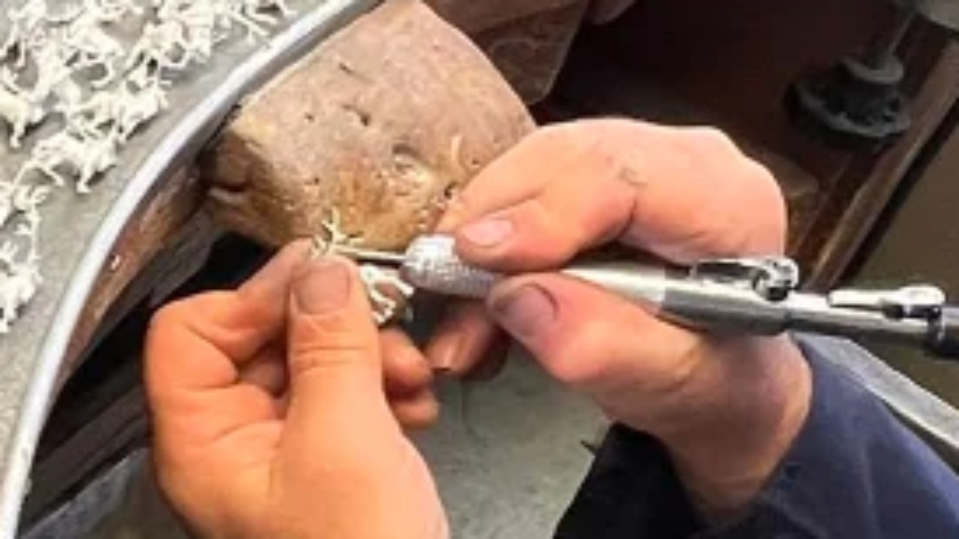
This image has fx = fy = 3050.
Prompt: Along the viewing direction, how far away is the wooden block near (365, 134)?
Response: Around 99.0 cm.

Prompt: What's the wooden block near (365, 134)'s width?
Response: Around 6.8 cm.

